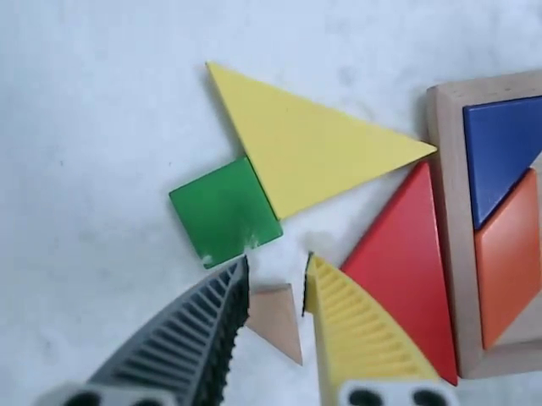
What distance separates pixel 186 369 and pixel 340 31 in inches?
5.39

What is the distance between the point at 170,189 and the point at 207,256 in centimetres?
3.3

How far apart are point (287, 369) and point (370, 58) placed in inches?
5.41

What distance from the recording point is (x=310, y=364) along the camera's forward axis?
0.17m

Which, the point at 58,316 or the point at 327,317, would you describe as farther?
the point at 58,316

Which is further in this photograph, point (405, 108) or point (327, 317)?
point (405, 108)

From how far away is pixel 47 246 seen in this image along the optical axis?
0.17 metres

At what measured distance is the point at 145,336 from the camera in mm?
92

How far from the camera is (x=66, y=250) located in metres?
0.17

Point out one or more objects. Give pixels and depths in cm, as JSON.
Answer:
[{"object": "green square", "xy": [224, 212], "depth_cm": 15.6}, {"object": "yellow triangle", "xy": [309, 148], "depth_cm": 15.4}, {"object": "red triangle", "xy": [406, 263], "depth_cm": 15.6}, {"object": "square wooden tray", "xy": [445, 178], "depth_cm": 15.6}, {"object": "small tan triangle", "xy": [279, 321], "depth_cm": 16.6}]

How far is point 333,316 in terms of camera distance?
104 mm

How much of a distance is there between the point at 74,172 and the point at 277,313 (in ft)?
0.35

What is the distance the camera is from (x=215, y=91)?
16.0 centimetres

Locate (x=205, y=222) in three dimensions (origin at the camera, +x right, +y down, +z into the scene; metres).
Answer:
(-0.027, 0.008, 0.157)

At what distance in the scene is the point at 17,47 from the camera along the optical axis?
0.525ft

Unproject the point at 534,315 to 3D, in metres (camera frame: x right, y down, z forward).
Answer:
(0.114, 0.048, 0.164)

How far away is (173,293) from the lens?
0.553 ft
